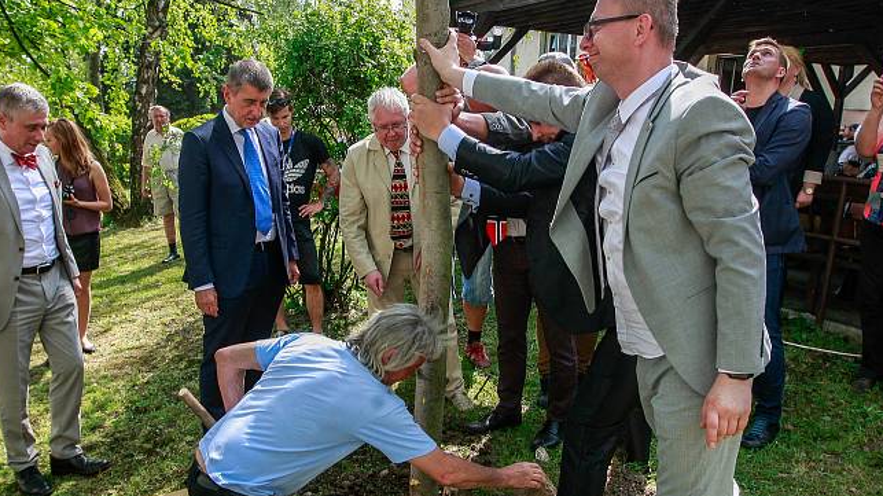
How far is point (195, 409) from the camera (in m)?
3.182
